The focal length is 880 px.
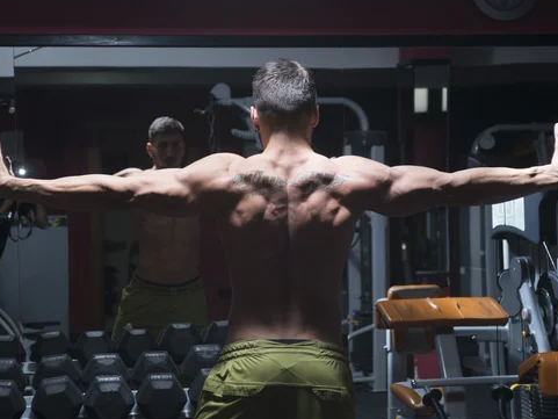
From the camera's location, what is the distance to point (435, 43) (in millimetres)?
4920

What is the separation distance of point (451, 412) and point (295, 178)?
6.07ft

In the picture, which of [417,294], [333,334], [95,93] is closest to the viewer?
[333,334]

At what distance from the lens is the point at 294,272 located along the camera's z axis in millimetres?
2284

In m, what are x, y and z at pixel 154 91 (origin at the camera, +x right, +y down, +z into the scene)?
(-0.66, -0.63, 4.69)

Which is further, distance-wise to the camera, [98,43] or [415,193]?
[98,43]

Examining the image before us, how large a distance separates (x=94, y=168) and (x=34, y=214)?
41 centimetres

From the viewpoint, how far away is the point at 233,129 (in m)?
4.77

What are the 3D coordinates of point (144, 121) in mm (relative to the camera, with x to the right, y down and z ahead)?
(-717, -470, 4682)

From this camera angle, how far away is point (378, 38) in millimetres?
4903

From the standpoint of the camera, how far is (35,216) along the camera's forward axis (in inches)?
186

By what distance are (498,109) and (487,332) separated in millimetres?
1387

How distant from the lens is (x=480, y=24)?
4.93 meters

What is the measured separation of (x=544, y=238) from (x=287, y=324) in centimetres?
249

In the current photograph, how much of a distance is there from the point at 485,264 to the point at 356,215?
2.89 metres

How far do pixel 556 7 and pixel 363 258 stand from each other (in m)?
1.78

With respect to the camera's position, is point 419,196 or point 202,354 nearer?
point 419,196

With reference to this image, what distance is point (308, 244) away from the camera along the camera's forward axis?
229 centimetres

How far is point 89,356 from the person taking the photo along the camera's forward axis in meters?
4.55

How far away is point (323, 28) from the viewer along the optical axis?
486 cm

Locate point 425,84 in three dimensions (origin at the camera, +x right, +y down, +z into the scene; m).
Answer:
(0.83, -0.71, 5.02)

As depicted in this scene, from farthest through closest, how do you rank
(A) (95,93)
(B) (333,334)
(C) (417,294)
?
(A) (95,93) > (C) (417,294) > (B) (333,334)

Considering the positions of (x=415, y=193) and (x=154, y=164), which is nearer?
(x=415, y=193)
